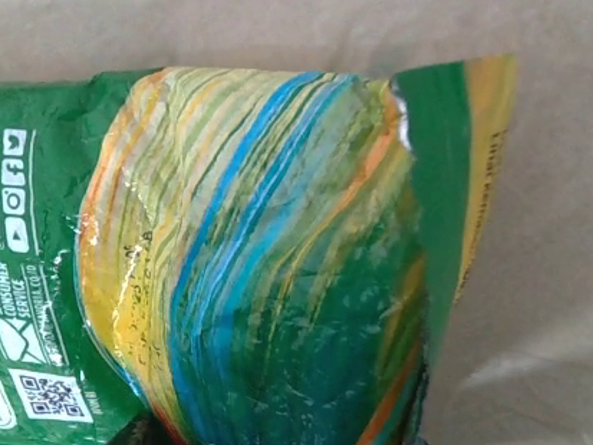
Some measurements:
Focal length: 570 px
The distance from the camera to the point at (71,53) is 3.5 inches.
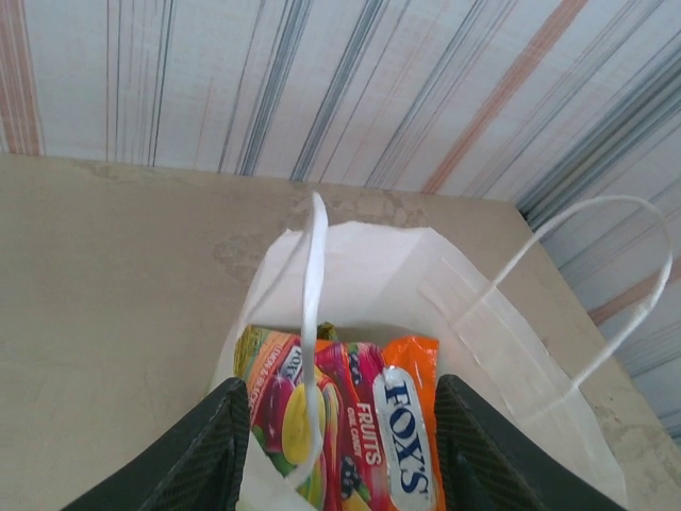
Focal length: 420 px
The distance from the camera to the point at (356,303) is 13.7 inches.
